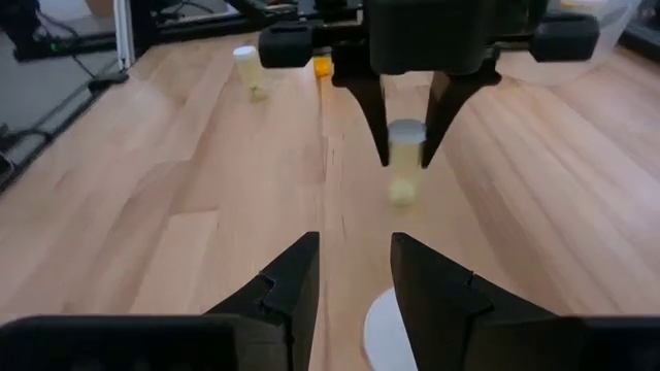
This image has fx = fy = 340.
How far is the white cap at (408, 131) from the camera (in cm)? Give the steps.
Physical size ≈ 2.4 cm
Opposite edges: (389, 131), (425, 131)
Size in the image = 425 − 389 = 36 px
Depth = focal length × physical size ÷ size in the image = 340 × 2.4 ÷ 36 = 22.7 cm
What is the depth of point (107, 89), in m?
0.51
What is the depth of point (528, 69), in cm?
38.0
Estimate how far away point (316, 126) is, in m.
0.36
